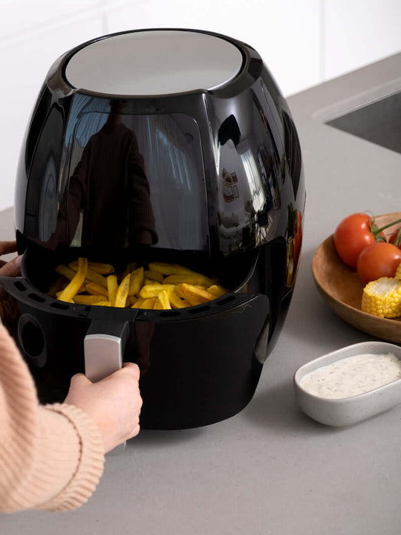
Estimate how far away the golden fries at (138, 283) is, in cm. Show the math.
Edge pixels: (57, 281), (225, 291)
True span ~ 16.4 cm
Span in the image = sqrt((225 - 57)**2 + (291 - 281)**2) = 168 px
Focal length ~ 2050 px
Distance from the camera = focal length * true span / span in the image = 2050 * 16.4 / 168 = 200.1 cm
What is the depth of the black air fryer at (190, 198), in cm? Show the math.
Edge pixels: (150, 30), (150, 430)
True span ~ 38.4 cm
Span in the image = 430 - 30 = 400 px
Distance from the camera = focal length * true span / span in the image = 2050 * 38.4 / 400 = 196.8 cm
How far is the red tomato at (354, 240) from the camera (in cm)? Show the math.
Edge pixels: (371, 216), (340, 258)
True span ~ 5.5 cm
Span in the image = sqrt((371 - 340)**2 + (258 - 216)**2) = 52 px
Distance from the camera = focal length * true span / span in the image = 2050 * 5.5 / 52 = 216.8 cm
